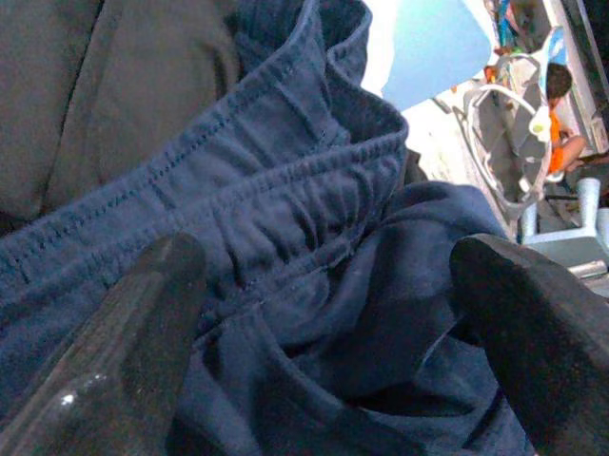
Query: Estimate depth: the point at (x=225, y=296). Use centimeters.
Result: 11.1 centimeters.
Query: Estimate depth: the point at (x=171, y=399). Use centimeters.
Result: 7.2 centimeters.
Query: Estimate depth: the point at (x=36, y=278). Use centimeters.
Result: 8.9 centimeters.
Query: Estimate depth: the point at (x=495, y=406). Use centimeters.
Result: 10.6 centimeters.
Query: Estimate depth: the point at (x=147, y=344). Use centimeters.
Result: 6.4 centimeters.
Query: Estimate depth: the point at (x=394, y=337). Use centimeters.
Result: 10.7 centimeters.
